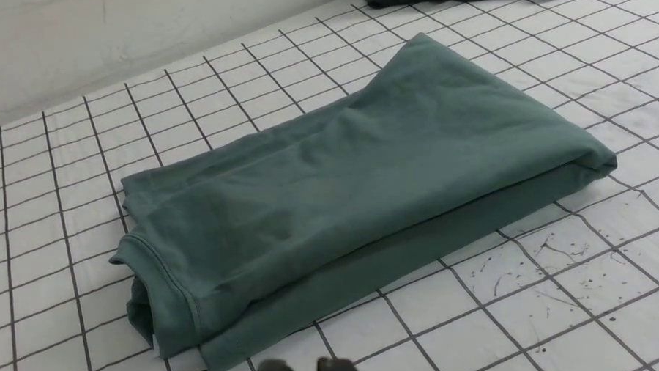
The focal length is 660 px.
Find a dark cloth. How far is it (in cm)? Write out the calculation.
Position in the image: (303, 215)
Opposite edges: (133, 295), (525, 95)
Size in pixels = √((525 - 133)² + (295 - 95)²) = 440 px
Physical size ≈ 32.5 cm
Depth = focal length · physical size / size in pixels = 660 · 32.5 / 440 = 48.8 cm
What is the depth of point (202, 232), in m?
0.467
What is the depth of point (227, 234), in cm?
45.9
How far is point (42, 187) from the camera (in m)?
0.619
